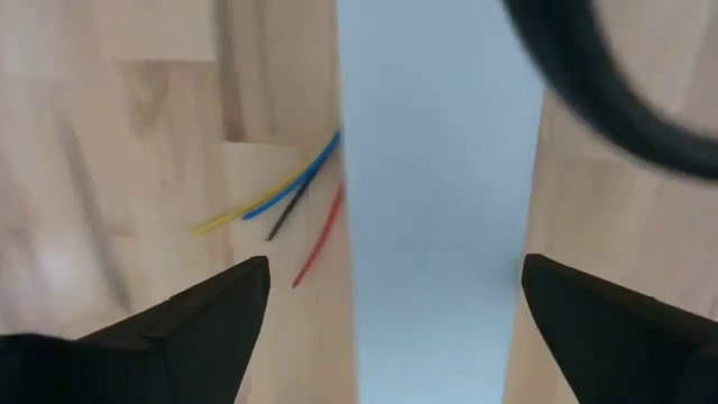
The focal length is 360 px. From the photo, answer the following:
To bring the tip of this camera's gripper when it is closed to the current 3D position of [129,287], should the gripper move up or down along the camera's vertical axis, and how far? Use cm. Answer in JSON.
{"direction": "down", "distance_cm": 2.3}

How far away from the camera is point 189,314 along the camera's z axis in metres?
0.066

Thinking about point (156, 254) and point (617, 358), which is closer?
point (617, 358)

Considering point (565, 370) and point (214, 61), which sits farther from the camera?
point (214, 61)

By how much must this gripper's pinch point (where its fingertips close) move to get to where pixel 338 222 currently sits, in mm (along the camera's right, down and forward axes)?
(-20, -10, 47)

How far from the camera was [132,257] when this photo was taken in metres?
0.170

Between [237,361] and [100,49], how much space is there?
13.4 centimetres

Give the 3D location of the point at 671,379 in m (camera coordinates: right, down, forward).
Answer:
(0.053, 0.030, 0.062)

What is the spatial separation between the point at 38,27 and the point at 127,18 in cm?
3.7

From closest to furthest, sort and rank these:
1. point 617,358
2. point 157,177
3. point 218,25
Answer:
point 617,358 < point 218,25 < point 157,177

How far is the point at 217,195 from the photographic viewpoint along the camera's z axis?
0.157 meters

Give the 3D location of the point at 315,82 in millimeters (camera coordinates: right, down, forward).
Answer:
(-17, -46, 139)

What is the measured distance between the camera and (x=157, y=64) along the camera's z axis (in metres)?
0.141

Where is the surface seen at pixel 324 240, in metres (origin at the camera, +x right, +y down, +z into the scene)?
(-0.016, 0.016, 0.160)

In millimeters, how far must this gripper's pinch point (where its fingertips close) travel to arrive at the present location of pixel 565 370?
50

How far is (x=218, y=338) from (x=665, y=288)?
18.1cm

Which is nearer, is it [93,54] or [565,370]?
[565,370]

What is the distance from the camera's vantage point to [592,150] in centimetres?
13.9

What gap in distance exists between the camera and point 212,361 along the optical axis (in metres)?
0.075

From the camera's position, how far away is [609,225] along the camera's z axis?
0.486 ft

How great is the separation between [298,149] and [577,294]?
0.108m

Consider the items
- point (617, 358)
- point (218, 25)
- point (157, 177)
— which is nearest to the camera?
point (617, 358)

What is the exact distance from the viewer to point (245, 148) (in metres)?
0.149

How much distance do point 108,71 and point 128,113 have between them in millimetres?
17

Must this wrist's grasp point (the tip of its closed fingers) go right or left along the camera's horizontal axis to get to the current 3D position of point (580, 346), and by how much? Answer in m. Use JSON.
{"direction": "right", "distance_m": 0.040}

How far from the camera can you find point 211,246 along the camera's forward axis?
0.540 feet
